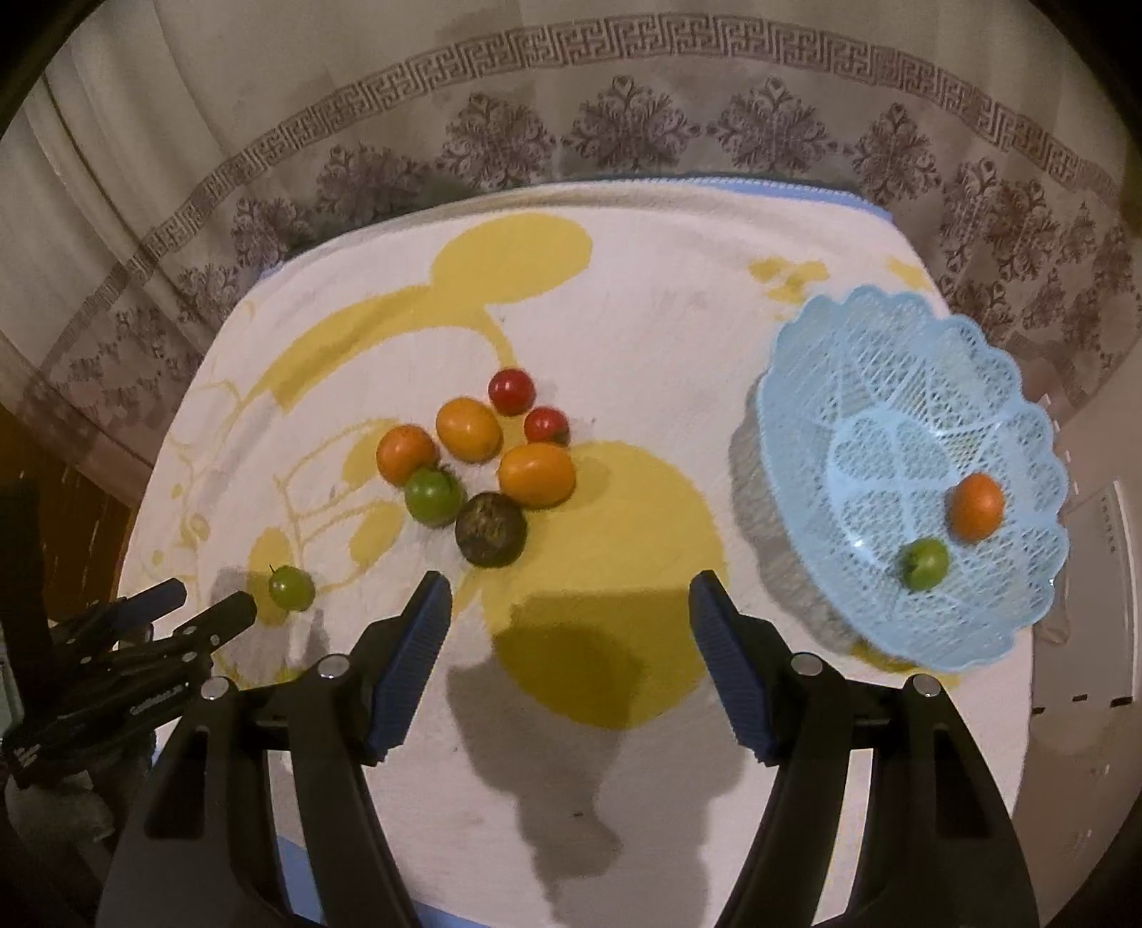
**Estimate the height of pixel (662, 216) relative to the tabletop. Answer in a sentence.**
Its height is 0.0 centimeters.

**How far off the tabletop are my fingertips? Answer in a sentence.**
I'd estimate 9.7 centimeters.

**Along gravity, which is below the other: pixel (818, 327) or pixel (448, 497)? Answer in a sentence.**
Pixel (448, 497) is lower.

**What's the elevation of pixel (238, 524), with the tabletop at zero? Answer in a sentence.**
It's 0.0 centimeters up.

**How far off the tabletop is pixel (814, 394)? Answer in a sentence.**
Its height is 2.5 centimeters.

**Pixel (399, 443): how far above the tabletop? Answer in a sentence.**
Its height is 2.9 centimeters.

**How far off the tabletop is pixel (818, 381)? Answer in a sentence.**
It's 2.7 centimeters up.

